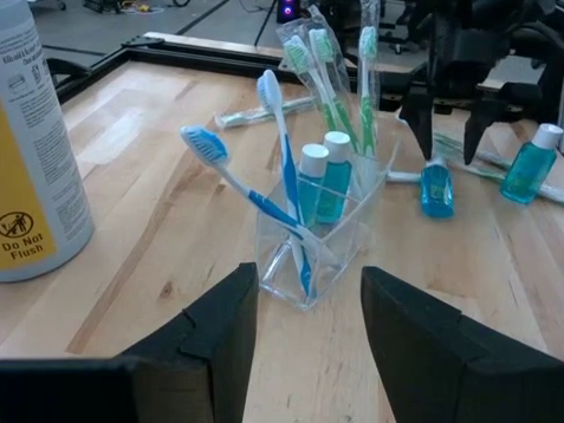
**Question:** I'm curious how wide the small bottle seen at (536, 157) is. I need it in centimeters.
**Answer:** It measures about 3.6 cm.

**Question:** What's the physical length of the small bottle seen at (536, 157)? I need it in centimeters.
**Answer:** Roughly 9.2 cm.

**Question:** camera to the small bottle seen at (536, 157) distance pls
I need it in centimeters.
**Answer:** 41.5 cm.

